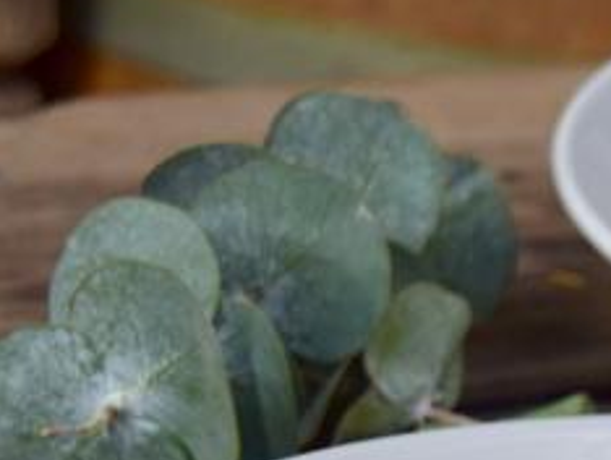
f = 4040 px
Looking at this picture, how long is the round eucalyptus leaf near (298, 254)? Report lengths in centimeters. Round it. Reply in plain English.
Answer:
My estimate is 5 centimetres.
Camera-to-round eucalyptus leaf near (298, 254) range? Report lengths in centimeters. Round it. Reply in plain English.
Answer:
Looks like 87 centimetres.
